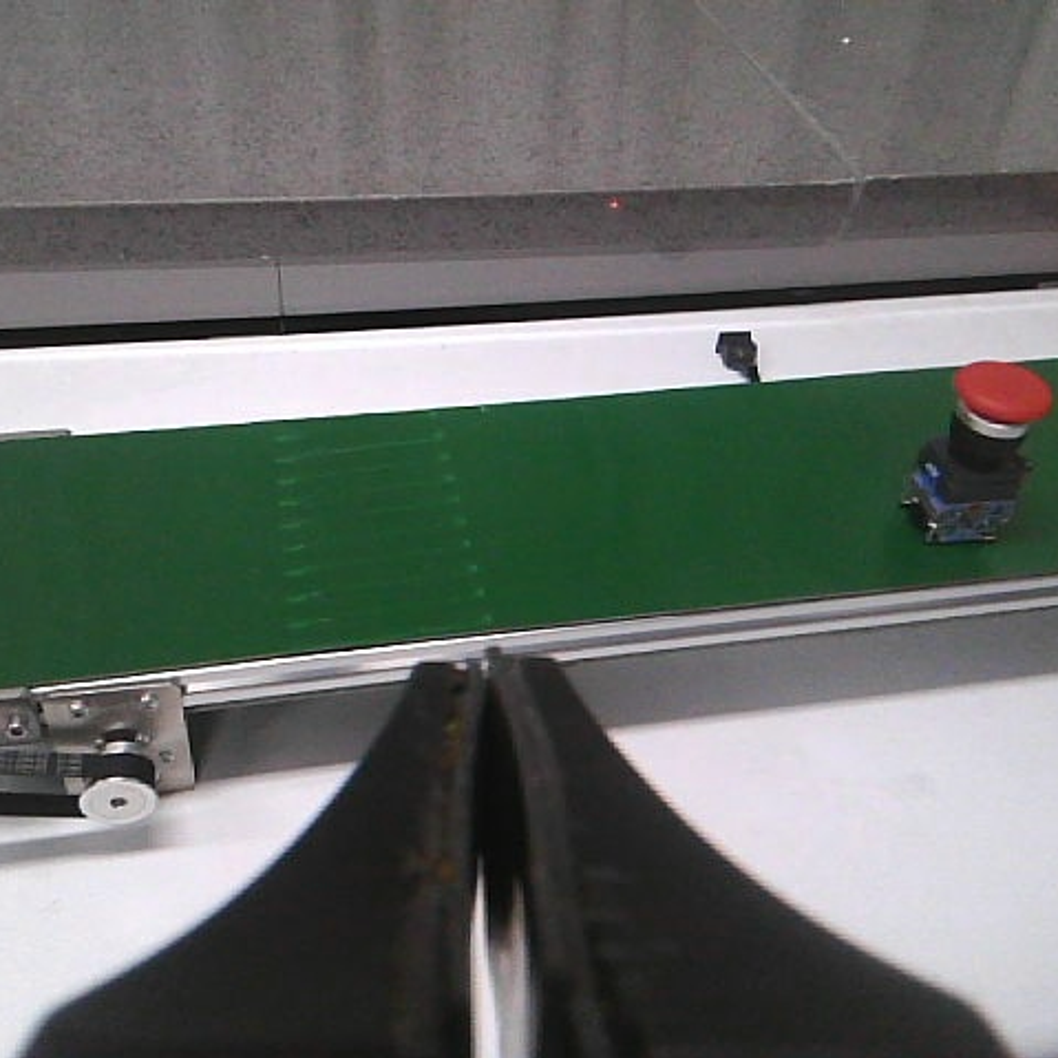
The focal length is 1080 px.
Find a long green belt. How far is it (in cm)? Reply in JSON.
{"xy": [32, 562], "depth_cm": 44.4}
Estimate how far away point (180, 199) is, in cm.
62.7
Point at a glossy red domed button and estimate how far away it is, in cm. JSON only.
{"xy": [1003, 392], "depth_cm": 44.7}
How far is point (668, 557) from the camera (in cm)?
45.9
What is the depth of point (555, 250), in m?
0.69
